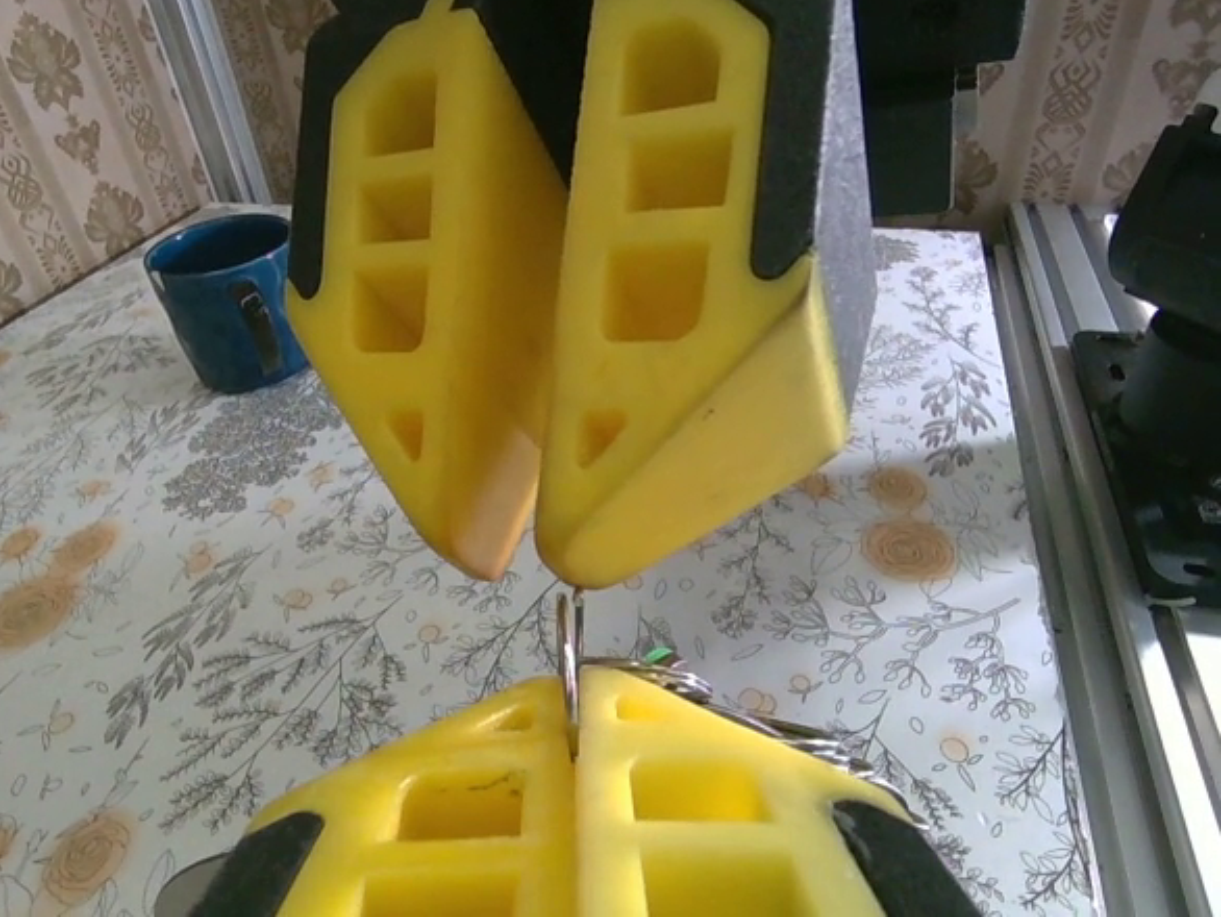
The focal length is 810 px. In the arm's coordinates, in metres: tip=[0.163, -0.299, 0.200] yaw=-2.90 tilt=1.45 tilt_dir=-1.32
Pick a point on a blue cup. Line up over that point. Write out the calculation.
Blue cup: at (242, 359)
Spot straight below the gripper: (576, 715)
Offset right in the image ≈ -0.210 m
Offset up in the image ≈ 0.371 m
Image right, in the arm's axes = (cos(yaw), sin(yaw)) = (cos(-2.90), sin(-2.90)) = (-0.971, -0.239)
Image up, in the arm's axes = (-sin(yaw), cos(yaw)) = (0.239, -0.971)
Move = offset right · image right + offset up · image up = -0.210 · (-0.971, -0.239) + 0.371 · (0.239, -0.971) = (0.293, -0.310) m
New position = tip + move = (0.163, -0.299) + (0.293, -0.310) = (0.456, -0.609) m
Length of the move = √(0.293² + (-0.310)²) = 0.427 m
Lined up already (within 0.02 m)? 0.427 ≥ 0.02, so no
